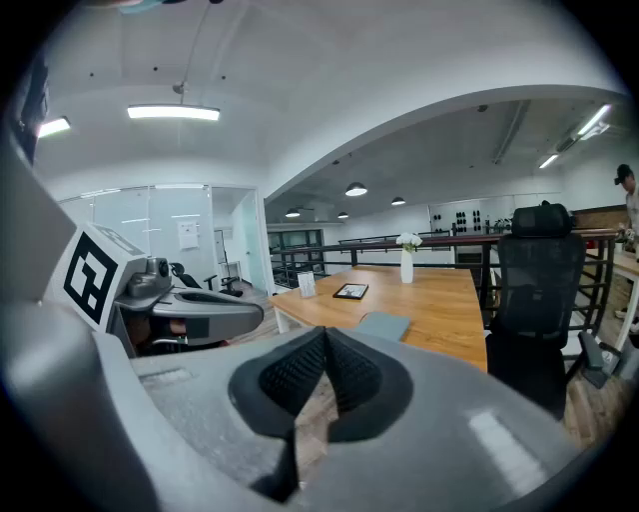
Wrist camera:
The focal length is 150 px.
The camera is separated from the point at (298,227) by 6.14 m.
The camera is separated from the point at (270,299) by 0.89 m.
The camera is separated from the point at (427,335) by 0.38 m.
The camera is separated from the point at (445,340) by 0.34 m.
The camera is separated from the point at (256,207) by 3.04 m.
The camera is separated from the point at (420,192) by 5.18 m.
